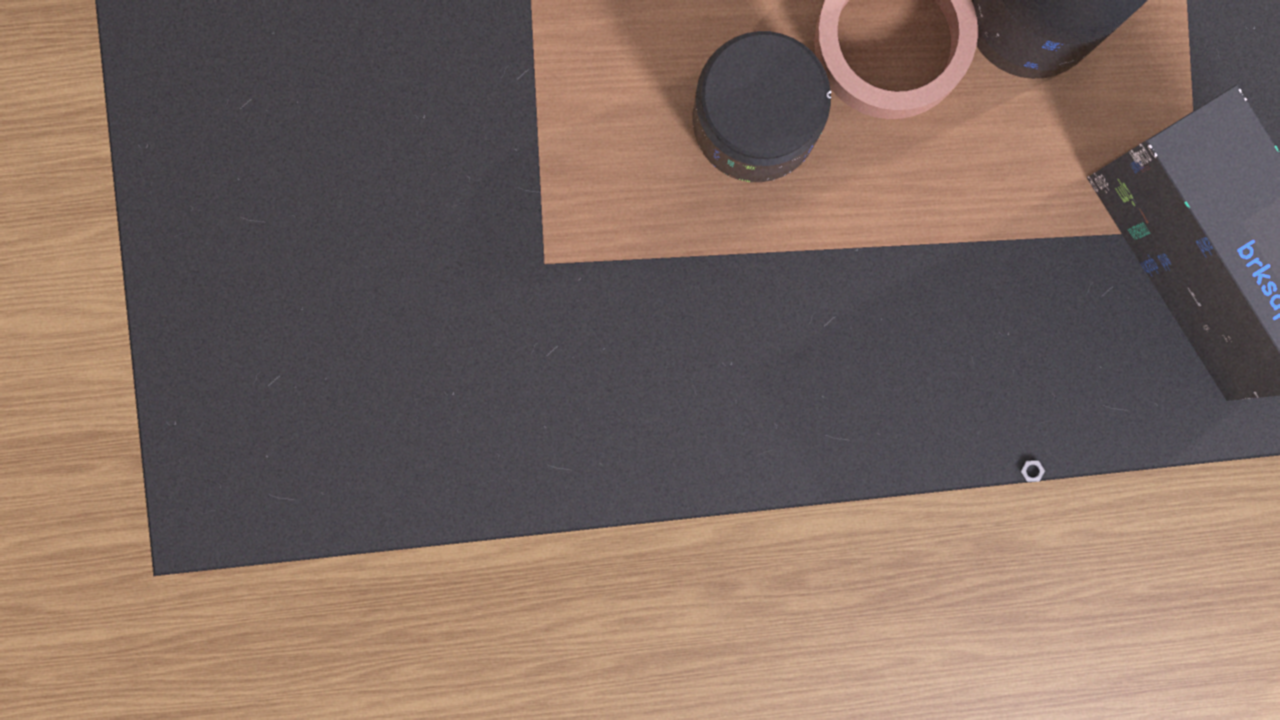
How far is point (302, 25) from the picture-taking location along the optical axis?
1.854m

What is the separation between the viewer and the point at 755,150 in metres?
1.720

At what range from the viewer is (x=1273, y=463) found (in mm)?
2737

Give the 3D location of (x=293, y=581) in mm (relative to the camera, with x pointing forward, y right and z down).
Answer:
(2733, -326, 208)

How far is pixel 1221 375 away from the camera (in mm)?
1813

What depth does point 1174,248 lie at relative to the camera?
5.664 feet

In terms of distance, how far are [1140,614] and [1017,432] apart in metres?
0.937

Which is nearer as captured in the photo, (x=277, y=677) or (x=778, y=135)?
(x=778, y=135)

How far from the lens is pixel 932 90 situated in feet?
5.918

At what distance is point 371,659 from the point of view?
2.730 metres

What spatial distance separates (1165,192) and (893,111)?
8.45 inches

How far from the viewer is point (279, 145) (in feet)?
6.073

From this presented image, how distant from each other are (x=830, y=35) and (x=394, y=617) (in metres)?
1.086

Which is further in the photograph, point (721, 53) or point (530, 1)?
point (530, 1)

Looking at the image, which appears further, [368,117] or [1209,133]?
[368,117]

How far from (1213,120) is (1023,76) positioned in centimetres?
23.3

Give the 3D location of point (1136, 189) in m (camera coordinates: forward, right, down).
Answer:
(1.730, 0.296, -0.102)
